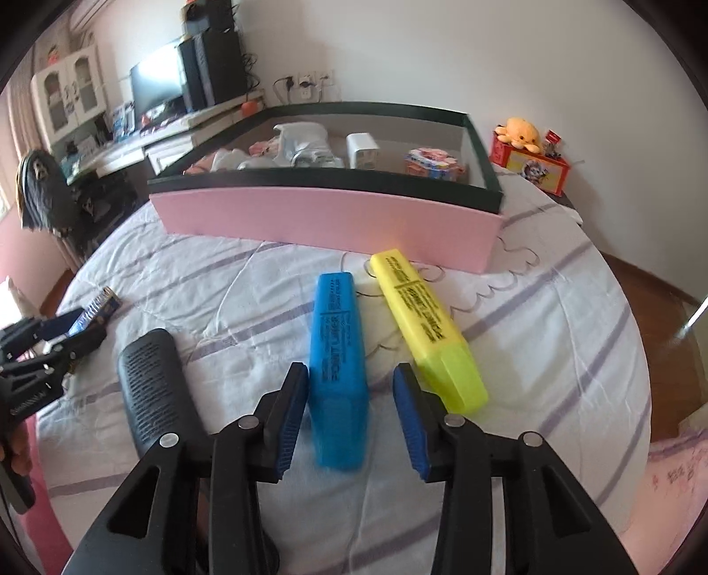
Query: To place the blue highlighter at pixel (337, 367) at the yellow plush toy, which direction across the image would it travel, left or right?
Result: Right
Query: Would the gripper, opening to 0.4 in, be too small for the blue highlighter at pixel (337, 367)? (yes/no)
Result: Yes
Query: With respect to the blue highlighter at pixel (337, 367), does the yellow plush toy appear down or up in the frame?
Result: Up
Query: camera frame: the location of the blue highlighter at pixel (337, 367) relative to the yellow highlighter at pixel (424, 322), as left/right, up/down, forward/back distances?
Result: 1.6 in left, 0.6 in down, 1.0 in back
Query: Along the camera's depth axis, is the yellow highlighter at pixel (424, 322) closer or farther than the yellow plush toy?
Result: Closer
